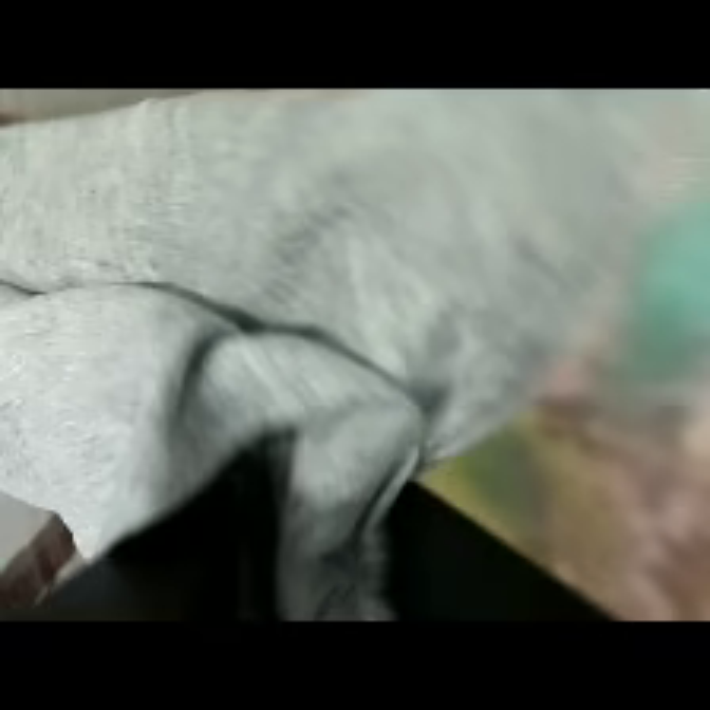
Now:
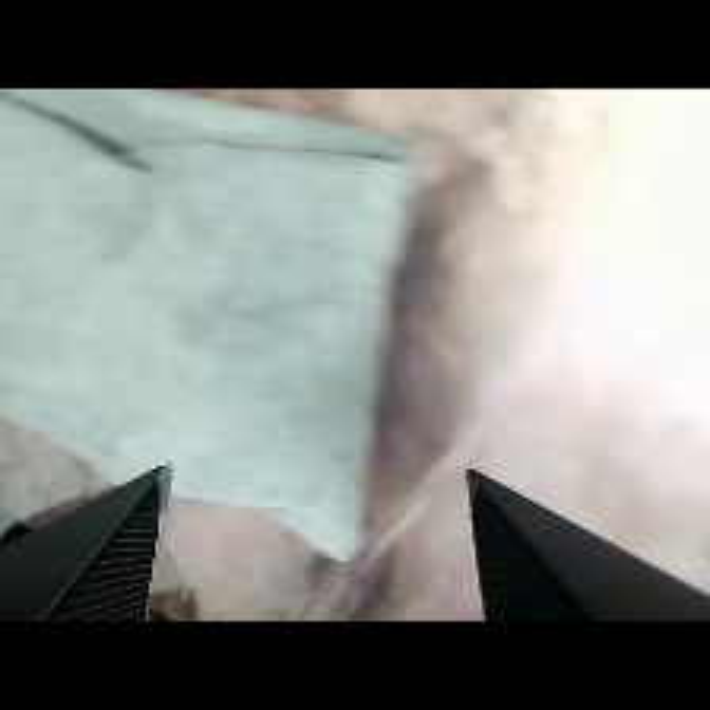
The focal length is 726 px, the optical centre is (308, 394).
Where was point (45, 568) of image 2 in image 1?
on the gripper
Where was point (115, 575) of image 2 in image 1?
on the gripper
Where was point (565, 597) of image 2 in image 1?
on the gripper
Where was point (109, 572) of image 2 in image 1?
on the gripper
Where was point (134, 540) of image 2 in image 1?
on the gripper
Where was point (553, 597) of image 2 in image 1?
on the gripper
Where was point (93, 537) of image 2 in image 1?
on the gripper
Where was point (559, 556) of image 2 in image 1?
on the gripper
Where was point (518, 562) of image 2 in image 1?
on the gripper
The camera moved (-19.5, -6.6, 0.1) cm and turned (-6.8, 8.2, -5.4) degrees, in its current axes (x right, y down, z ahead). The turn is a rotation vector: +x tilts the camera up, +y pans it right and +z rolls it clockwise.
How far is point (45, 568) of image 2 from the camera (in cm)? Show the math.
In image 1: it moves with the camera, so can't triangulate
Estimated depth ≈ 13.6 cm
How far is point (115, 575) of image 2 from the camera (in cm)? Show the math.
In image 1: it moves with the camera, so can't triangulate
Estimated depth ≈ 16.2 cm
